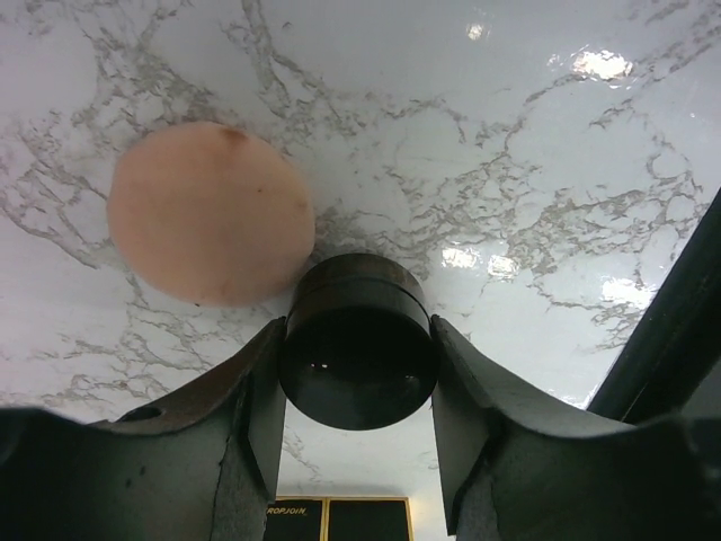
The picture puts the spot at pixel <375, 50> at a depth of 11.8 cm.
The picture puts the spot at pixel <463, 464> at a depth of 9.2 cm.
The picture puts the spot at pixel <647, 287> at a depth of 15.3 cm.
The picture puts the spot at pixel <78, 229> at a depth of 13.9 cm.
The picture puts the spot at pixel <339, 29> at a depth of 11.6 cm.
The picture puts the spot at pixel <536, 229> at a depth of 14.3 cm.
From where the picture was taken, the spot at pixel <144, 106> is about 12.3 cm away.
